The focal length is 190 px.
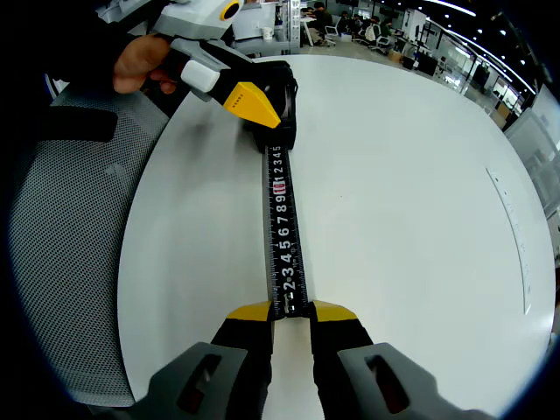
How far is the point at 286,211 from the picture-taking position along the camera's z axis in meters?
0.14

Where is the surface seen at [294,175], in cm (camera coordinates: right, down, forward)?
(0.8, -3.9, 17.7)

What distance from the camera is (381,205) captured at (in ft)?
0.53

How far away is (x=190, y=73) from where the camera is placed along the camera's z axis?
0.10m

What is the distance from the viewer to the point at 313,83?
274 mm

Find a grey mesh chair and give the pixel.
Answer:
(71, 263)

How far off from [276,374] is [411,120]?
375mm

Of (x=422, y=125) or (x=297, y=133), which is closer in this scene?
(x=297, y=133)

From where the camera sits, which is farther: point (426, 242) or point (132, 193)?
point (132, 193)

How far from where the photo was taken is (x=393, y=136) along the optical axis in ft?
0.68

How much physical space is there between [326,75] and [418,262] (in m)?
0.37

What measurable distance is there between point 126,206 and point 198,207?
0.14 m

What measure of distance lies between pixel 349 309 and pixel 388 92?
390 mm

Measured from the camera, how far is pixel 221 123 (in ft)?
0.73

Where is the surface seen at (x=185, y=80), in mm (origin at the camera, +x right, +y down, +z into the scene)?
(-86, -114, 110)

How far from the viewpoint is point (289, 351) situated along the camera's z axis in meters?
0.11

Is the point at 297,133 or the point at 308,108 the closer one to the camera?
the point at 297,133

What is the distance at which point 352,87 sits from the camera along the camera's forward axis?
272mm
